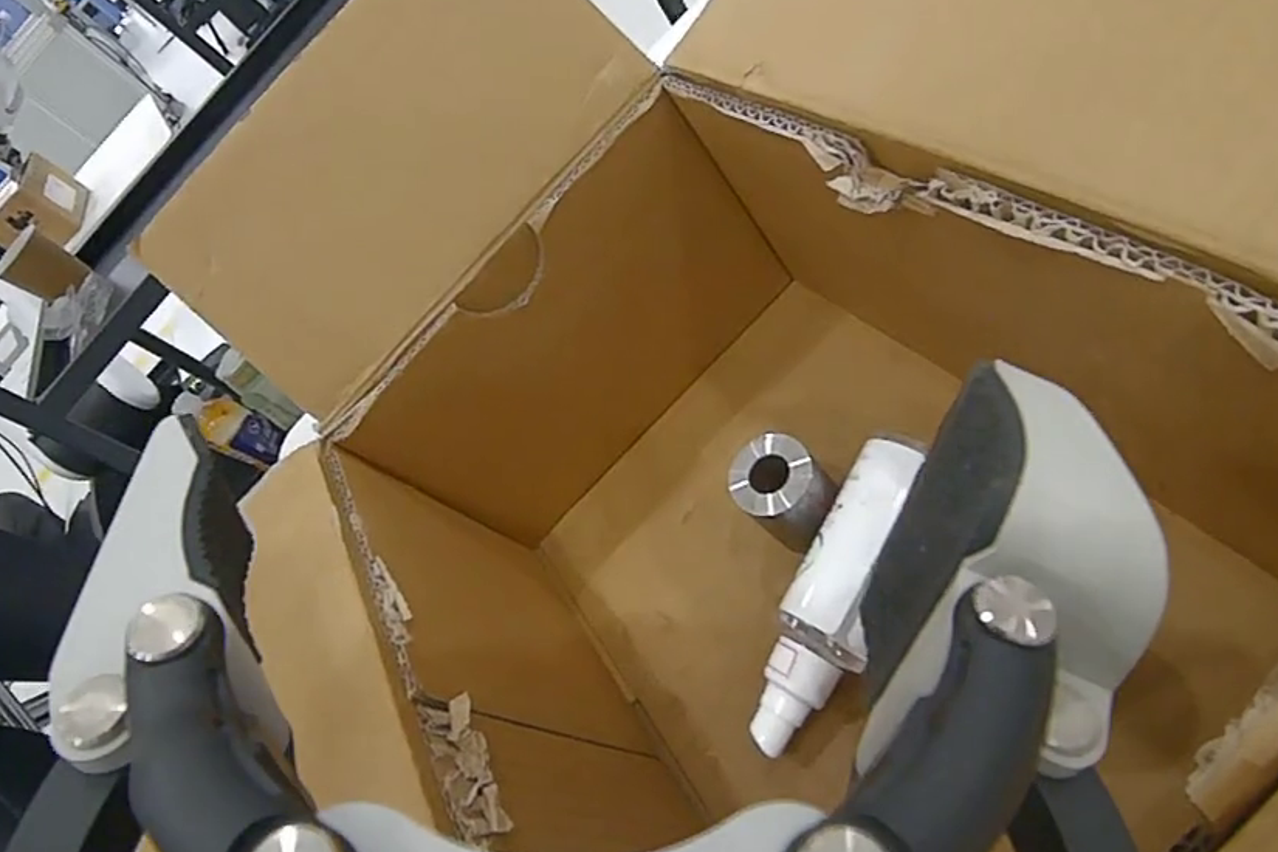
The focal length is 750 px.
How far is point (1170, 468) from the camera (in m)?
0.24
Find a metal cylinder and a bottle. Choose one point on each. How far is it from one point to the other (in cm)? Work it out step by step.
Metal cylinder: pixel (776, 477), depth ≈ 33.3 cm
Bottle: pixel (818, 648), depth ≈ 28.6 cm
Gap in the image plane ≈ 5.6 cm
Depth gap = 33.3 − 28.6 = 4.7 cm
Total distance = √(gap in the image plane² + depth gap²) = √(5.6² + 4.7²) = 7.3 cm
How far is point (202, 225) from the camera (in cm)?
33.4
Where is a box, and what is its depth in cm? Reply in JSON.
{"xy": [1148, 109], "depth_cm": 18.1}
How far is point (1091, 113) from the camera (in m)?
0.19
